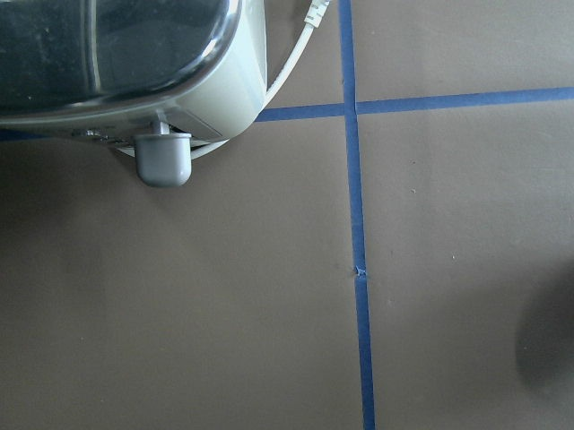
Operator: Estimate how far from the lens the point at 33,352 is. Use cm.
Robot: 35.3 cm
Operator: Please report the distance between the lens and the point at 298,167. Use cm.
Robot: 33.9 cm
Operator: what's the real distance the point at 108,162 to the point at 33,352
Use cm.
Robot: 17.5 cm
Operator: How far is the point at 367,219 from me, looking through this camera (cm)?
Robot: 34.2 cm
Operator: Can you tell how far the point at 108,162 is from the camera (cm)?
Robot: 34.1 cm
